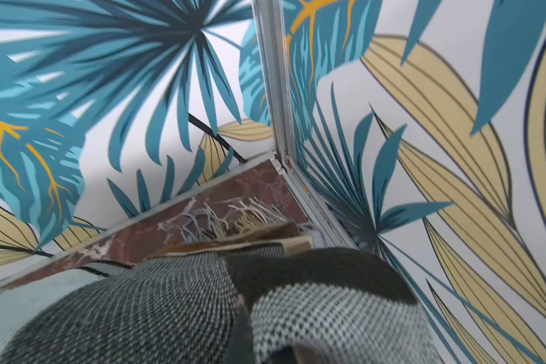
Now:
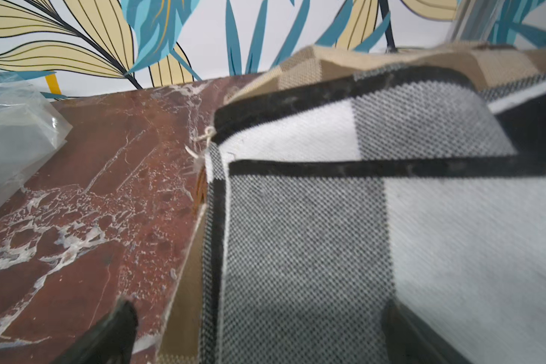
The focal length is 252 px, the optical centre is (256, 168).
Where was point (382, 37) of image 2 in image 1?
[233, 158]
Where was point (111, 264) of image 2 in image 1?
out of view
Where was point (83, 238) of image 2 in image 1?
out of view
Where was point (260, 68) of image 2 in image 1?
[152, 205]
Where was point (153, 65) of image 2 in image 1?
[58, 236]
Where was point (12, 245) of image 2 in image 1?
out of view
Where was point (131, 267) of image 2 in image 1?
out of view
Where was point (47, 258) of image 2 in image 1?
out of view
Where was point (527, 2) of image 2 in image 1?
[301, 135]
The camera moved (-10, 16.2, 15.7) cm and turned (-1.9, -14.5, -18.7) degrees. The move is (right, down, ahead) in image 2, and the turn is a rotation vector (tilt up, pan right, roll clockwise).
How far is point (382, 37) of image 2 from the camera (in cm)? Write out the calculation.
Match in image 1: (233, 158)
Lens distortion: small, but non-square pixels can throw off triangulation
Depth ≈ 39.8 cm
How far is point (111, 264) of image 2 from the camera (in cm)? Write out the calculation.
Match in image 1: out of view, so can't triangulate
Depth ≈ 22.6 cm
